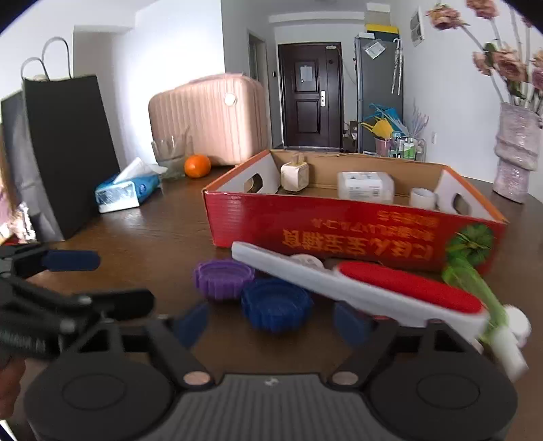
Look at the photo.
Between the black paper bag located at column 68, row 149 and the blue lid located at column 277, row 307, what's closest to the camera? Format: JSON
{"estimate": "blue lid"}
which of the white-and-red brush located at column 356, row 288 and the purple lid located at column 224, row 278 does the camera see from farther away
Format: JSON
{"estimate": "purple lid"}
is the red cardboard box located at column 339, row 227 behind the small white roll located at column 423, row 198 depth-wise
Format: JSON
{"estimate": false}
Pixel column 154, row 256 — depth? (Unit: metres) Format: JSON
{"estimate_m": 0.287}
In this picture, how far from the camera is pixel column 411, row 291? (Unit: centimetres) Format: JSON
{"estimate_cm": 15.8}
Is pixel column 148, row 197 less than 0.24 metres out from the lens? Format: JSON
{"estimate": false}
